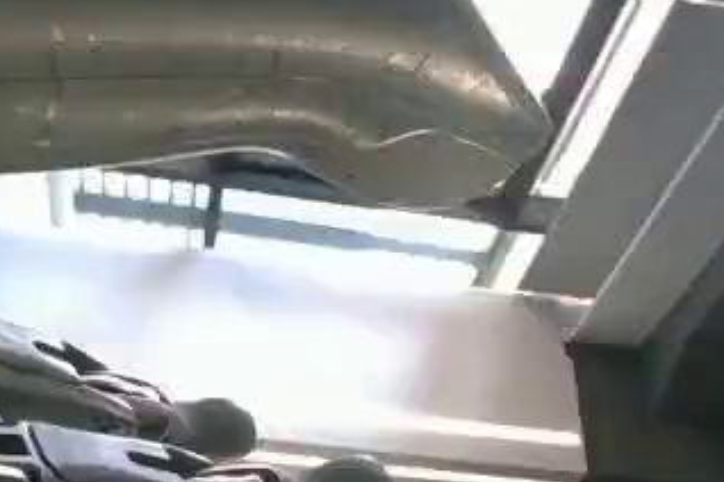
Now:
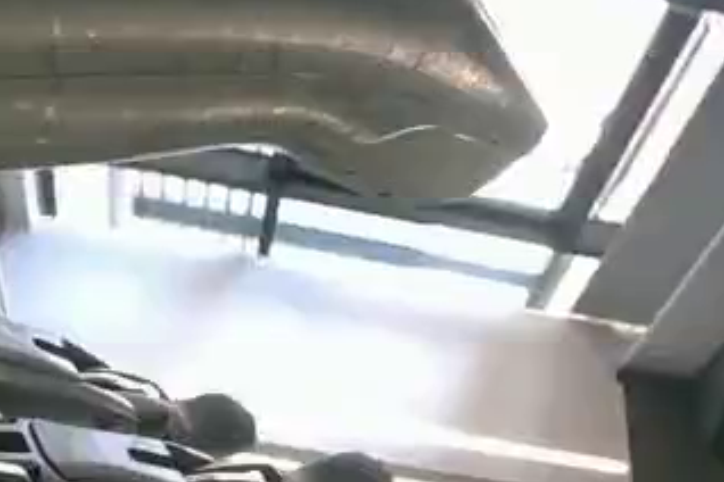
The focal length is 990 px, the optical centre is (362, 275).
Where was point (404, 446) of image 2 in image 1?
[363, 430]
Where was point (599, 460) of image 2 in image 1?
[553, 433]
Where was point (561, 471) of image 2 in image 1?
[516, 446]
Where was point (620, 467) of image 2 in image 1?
[573, 439]
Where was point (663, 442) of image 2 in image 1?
[613, 412]
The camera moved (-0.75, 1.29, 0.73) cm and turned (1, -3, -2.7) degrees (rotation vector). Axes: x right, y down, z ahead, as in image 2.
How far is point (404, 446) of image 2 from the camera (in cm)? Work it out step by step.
Same point in image 1: (363, 430)
Lens distortion: small
Corrected for the turn = (363, 430) rotated by (-1, 3, 2.7) degrees = (407, 449)
Disparity in x = 407 - 404 = 3 px, too small to triangulate
Depth ≈ 563.5 cm
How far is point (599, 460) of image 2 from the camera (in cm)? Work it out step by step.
Same point in image 1: (553, 433)
Lens distortion: small
Corrected for the turn = (553, 433) rotated by (-1, 3, 2.7) degrees = (600, 463)
Disparity in y = 463 - 460 = 3 px, too small to triangulate
Depth ≈ 569.4 cm
